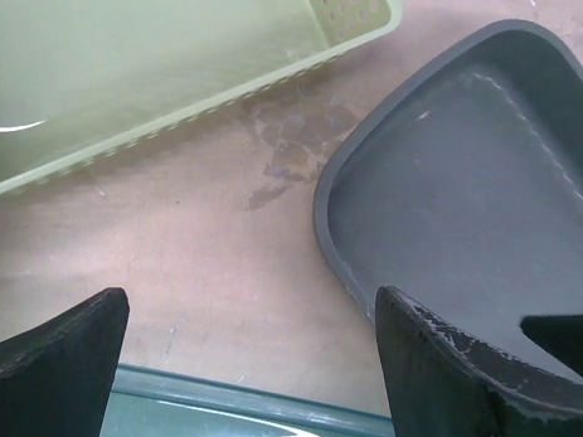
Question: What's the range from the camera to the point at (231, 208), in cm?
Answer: 36.1 cm.

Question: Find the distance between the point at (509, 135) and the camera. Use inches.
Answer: 17.8 in.

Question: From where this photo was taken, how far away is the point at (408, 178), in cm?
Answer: 41.4 cm.

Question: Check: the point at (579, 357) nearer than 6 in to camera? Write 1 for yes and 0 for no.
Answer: 0

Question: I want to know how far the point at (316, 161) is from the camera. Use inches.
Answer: 15.2 in.

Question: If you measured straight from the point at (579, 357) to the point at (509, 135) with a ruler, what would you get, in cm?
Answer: 23.2 cm.

